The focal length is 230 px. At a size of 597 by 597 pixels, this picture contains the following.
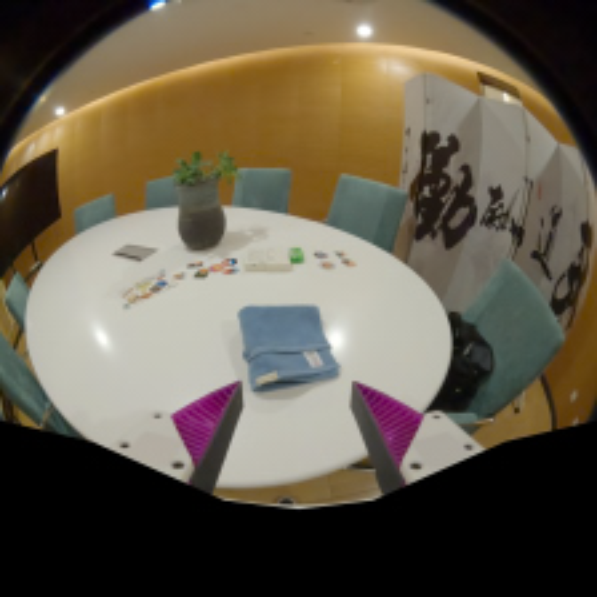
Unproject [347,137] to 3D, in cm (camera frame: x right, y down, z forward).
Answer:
(56.5, -184.9, 217.8)

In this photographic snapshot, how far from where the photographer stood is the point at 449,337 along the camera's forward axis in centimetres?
53.8

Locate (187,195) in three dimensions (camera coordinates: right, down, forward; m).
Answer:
(-0.413, -0.379, 0.738)

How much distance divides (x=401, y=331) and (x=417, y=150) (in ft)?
4.112

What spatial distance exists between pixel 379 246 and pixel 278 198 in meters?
0.841

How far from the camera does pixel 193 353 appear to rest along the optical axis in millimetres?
476

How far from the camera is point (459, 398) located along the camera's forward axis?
23.11 inches

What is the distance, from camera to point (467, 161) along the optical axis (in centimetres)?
94.9

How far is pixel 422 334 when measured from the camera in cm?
54.8

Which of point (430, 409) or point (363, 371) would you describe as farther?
point (430, 409)

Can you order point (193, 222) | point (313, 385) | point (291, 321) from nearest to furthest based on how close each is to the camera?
point (313, 385)
point (291, 321)
point (193, 222)

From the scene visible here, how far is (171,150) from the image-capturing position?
2428 mm

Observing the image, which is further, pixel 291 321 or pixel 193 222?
pixel 193 222

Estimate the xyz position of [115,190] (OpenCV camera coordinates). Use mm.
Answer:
(-2871, -1682, 2462)

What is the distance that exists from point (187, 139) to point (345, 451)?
3.588 meters

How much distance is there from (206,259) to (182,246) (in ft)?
0.699

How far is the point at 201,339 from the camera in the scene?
511mm

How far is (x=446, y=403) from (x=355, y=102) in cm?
286.8

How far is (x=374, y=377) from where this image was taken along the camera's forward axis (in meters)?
0.448

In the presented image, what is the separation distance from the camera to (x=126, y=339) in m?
0.480

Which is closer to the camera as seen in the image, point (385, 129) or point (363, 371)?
point (363, 371)

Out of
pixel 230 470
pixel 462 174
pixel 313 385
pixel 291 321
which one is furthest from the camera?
pixel 462 174

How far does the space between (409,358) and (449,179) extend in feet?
4.077
